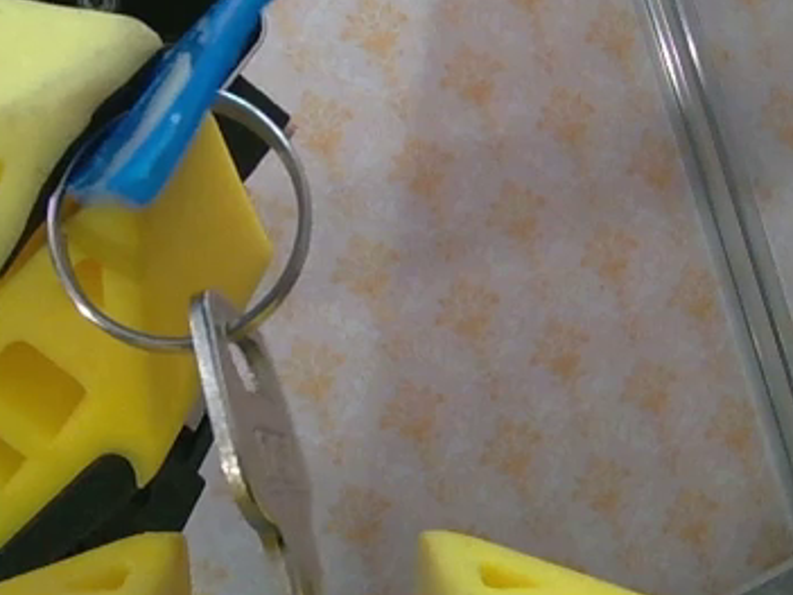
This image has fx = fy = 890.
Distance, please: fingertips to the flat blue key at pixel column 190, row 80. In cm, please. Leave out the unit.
5.4

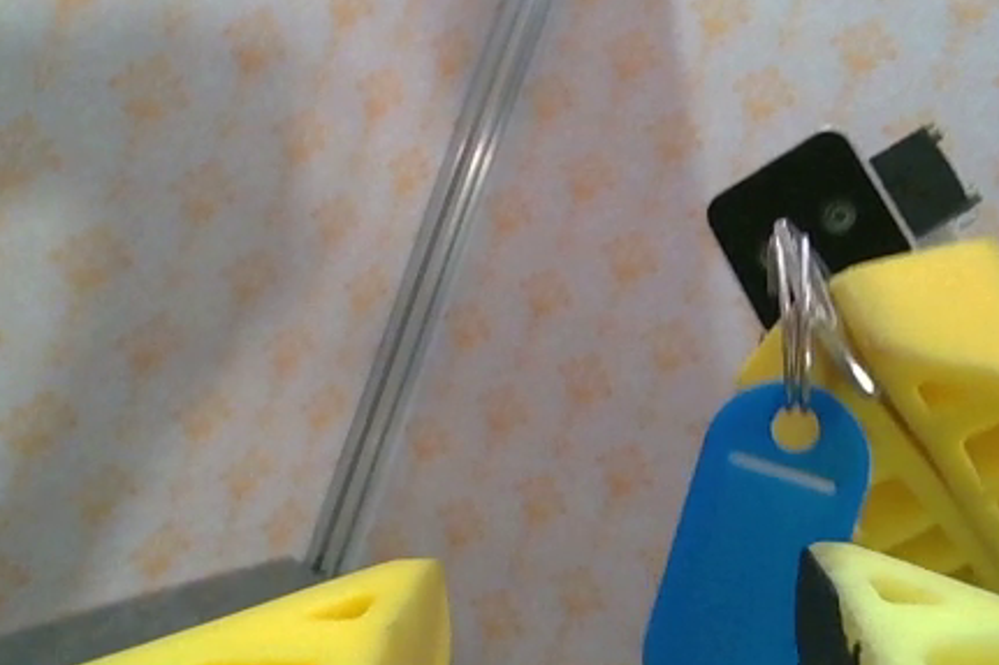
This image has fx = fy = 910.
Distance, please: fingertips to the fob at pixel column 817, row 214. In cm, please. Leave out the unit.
14.3

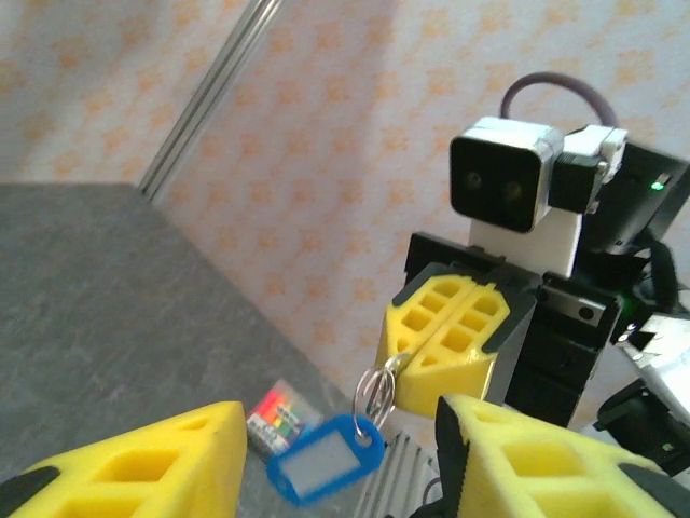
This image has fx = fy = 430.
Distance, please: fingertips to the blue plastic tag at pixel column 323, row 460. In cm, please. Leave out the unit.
5.7

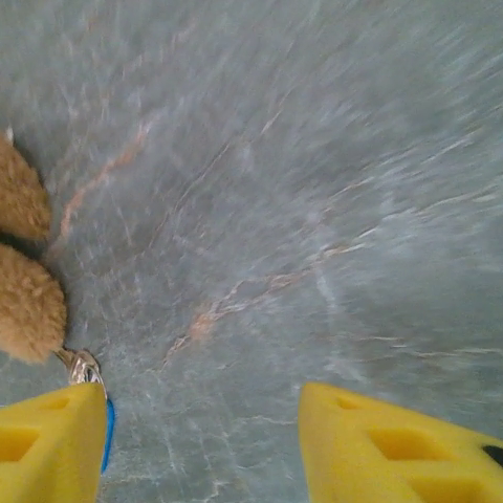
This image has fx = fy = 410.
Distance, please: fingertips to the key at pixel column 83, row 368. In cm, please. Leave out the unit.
16.5

